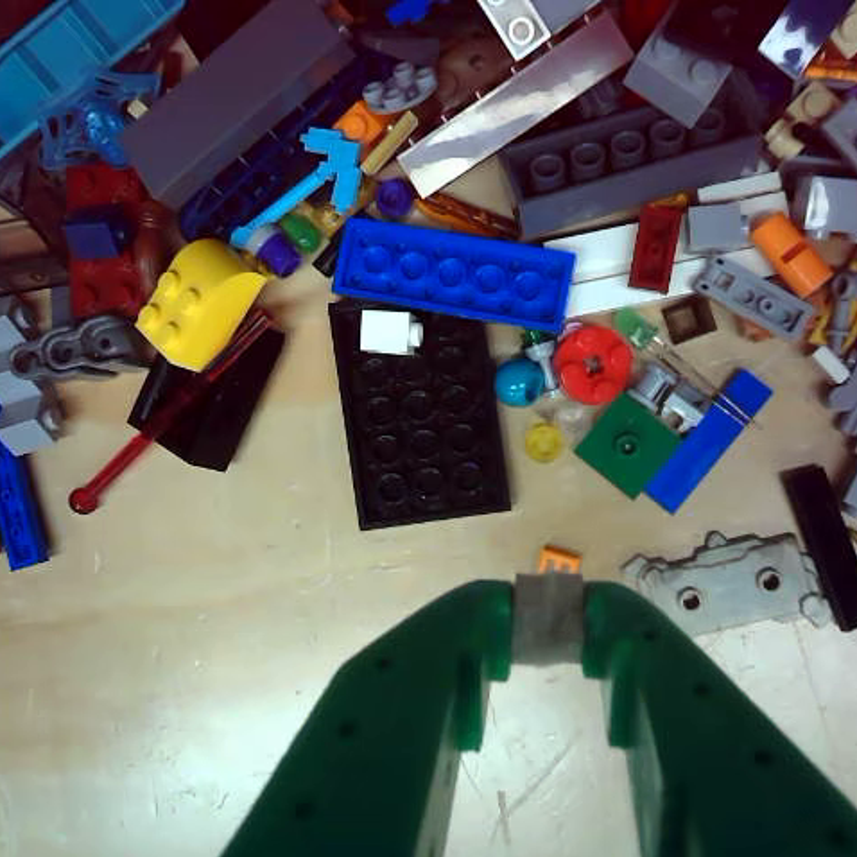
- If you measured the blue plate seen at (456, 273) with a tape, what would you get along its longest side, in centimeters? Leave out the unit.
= 7.0
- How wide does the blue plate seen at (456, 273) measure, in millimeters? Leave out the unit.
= 25
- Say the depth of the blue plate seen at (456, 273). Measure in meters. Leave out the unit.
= 0.190
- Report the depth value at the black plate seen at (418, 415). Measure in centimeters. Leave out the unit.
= 19.9
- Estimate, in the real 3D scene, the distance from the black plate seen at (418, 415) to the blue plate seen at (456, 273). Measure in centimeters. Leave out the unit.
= 4.5
